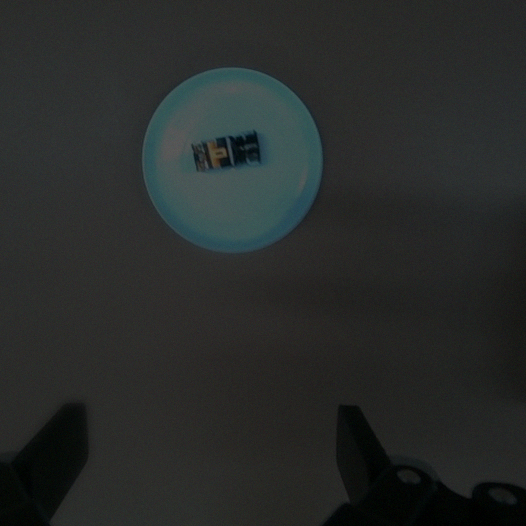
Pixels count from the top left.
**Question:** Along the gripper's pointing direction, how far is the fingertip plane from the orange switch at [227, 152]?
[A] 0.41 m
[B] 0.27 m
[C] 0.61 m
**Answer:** B

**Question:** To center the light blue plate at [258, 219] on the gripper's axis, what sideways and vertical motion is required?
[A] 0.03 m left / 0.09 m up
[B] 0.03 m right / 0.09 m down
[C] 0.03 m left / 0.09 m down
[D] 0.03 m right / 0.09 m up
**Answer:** D

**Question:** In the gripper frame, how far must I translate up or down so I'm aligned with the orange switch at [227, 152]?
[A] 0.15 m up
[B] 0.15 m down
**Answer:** A

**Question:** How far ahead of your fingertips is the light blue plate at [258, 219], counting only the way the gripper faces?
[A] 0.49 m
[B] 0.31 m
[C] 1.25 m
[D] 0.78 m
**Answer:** B

